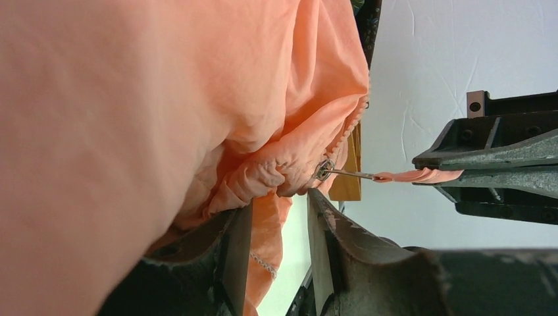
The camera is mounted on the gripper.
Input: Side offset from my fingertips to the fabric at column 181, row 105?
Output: left 1.1 in
